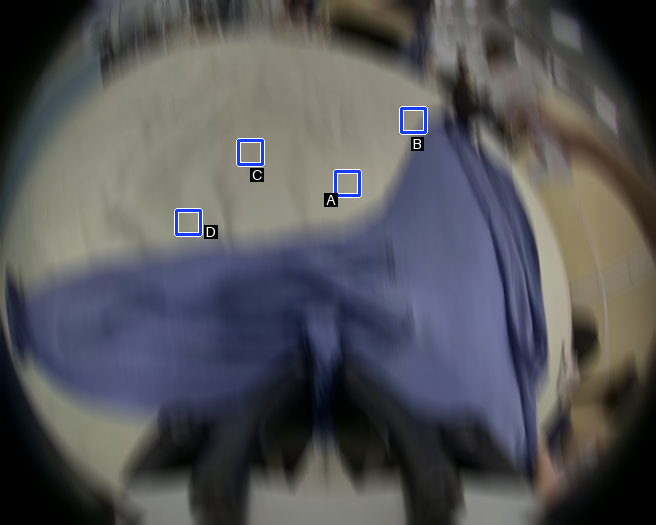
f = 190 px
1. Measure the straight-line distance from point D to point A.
Around 10.5 centimetres.
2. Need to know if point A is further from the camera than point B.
No.
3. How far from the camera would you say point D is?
Around 8.8 centimetres.
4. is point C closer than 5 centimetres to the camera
No.
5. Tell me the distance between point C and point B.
Around 23.3 centimetres.
